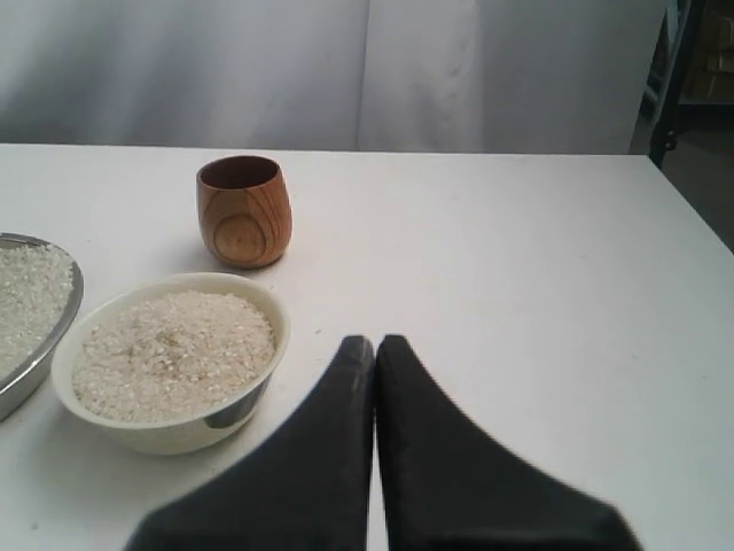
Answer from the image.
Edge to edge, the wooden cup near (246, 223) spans 7.3 cm.
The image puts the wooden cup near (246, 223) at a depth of 43.9 cm.
